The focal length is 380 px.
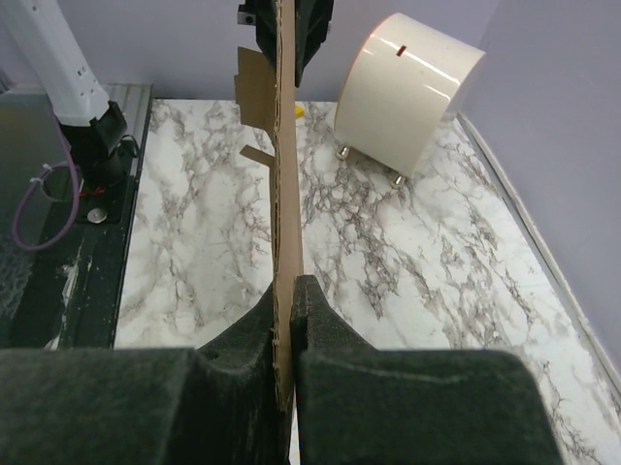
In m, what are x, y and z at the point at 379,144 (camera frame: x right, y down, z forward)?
(0.119, -0.158, 0.673)

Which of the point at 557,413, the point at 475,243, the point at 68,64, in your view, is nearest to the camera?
the point at 68,64

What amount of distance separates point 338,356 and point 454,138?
93.1 centimetres

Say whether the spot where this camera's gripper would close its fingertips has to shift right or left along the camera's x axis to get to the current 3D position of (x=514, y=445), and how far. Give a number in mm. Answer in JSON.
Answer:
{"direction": "right", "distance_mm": 22}

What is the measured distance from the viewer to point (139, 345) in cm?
51.6

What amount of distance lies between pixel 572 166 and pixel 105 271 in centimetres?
79.1

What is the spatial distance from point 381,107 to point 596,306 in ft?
1.58

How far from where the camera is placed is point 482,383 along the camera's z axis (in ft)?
0.11

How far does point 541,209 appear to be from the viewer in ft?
2.39

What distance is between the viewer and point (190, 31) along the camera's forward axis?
770 millimetres

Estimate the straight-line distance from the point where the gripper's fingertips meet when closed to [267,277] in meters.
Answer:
0.46

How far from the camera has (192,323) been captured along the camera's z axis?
543 mm

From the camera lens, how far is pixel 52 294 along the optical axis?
1.770ft

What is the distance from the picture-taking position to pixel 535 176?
0.74 meters

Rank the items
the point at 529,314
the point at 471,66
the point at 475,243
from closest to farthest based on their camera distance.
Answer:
the point at 471,66
the point at 529,314
the point at 475,243

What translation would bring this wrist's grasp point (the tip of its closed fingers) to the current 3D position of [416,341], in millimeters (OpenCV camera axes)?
(162, 141, 418)

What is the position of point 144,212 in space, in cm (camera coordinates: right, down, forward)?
(-28.6, -3.7, 64.6)

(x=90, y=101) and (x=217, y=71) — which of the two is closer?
(x=90, y=101)

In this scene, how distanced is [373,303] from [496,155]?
494 millimetres

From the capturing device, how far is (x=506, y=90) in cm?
81.2

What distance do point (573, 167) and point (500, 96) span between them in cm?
25.8

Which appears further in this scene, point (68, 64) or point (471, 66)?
point (471, 66)

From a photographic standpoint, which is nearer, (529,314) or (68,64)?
(68,64)

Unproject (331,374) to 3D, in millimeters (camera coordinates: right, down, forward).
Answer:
(2, 12, 33)

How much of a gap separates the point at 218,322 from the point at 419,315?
0.30m

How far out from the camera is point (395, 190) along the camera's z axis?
29.50 inches

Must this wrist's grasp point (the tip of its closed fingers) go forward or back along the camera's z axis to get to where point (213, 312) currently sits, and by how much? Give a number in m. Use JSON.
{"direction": "forward", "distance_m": 0.407}
